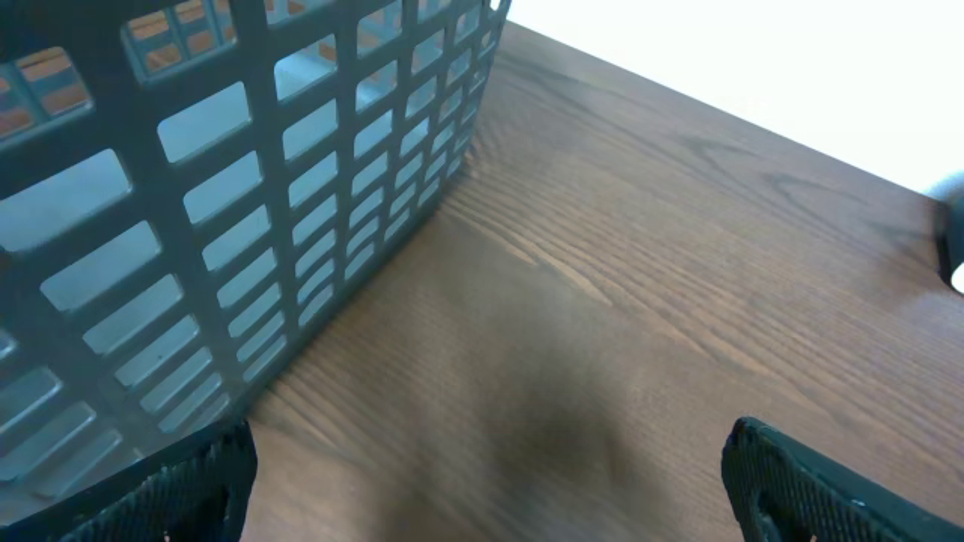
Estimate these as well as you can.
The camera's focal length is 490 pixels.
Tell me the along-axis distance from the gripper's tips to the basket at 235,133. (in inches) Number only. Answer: 2.5
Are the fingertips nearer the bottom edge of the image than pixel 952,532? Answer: no
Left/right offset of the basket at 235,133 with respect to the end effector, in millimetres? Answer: left: 67
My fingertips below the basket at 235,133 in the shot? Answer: yes
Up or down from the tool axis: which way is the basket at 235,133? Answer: up
